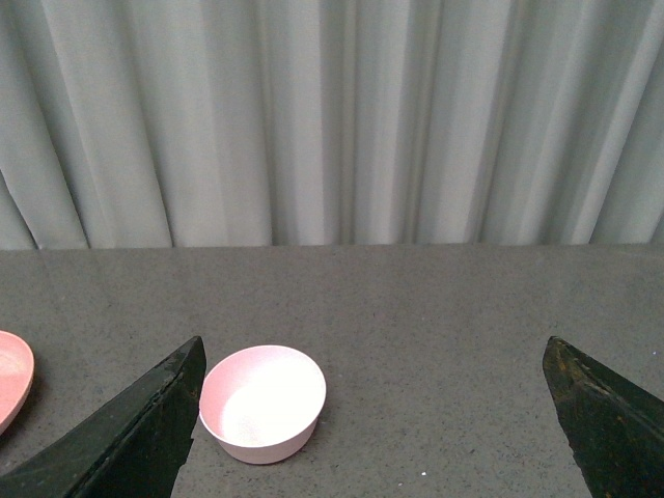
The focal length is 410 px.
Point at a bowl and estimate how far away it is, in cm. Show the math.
Position in the image: (261, 402)
Endpoints: (263, 346), (263, 464)
Size in pixels = 464 - 346 = 118 px
Physical size ≈ 12.4 cm
Distance = focal length · physical size / size in pixels = 410 · 12.4 / 118 = 43.1 cm
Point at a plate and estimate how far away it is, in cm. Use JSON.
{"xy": [11, 378], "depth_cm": 45.3}
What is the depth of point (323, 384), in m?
0.408
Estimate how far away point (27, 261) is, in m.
0.674
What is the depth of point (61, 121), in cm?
60.8
